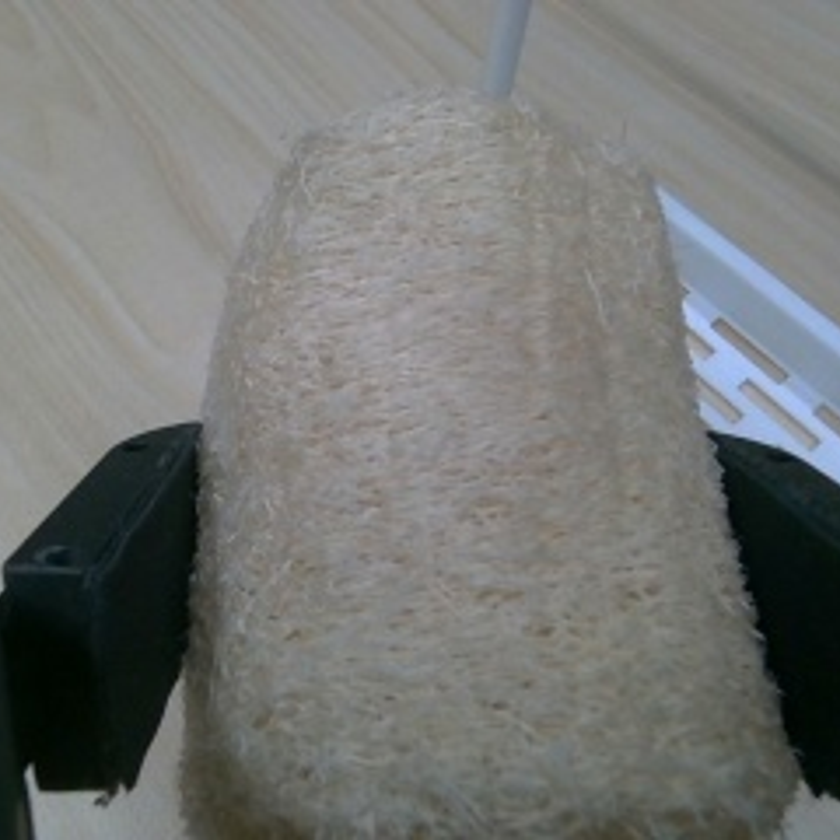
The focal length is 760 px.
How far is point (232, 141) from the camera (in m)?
0.221
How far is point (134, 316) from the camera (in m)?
0.191
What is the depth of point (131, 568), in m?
0.071
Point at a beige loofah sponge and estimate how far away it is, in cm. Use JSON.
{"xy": [470, 509], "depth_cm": 7.2}
